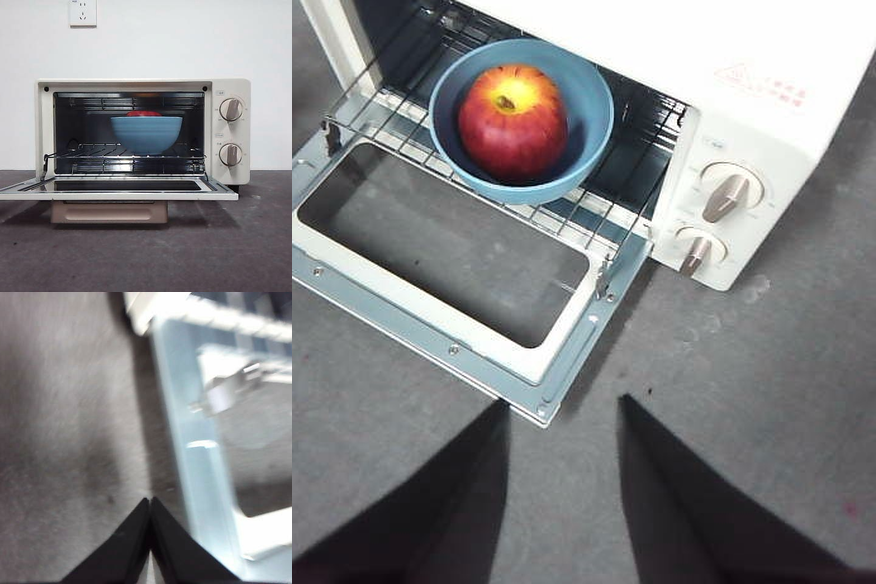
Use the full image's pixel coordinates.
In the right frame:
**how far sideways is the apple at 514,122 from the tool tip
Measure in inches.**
For the apple at 514,122: 1.2 in left.

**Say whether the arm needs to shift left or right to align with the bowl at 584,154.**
Confirmed: right.

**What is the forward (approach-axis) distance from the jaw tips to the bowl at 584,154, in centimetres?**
I'd say 28.9 cm.

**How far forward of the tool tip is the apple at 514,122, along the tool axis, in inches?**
About 10.6 in along the axis.

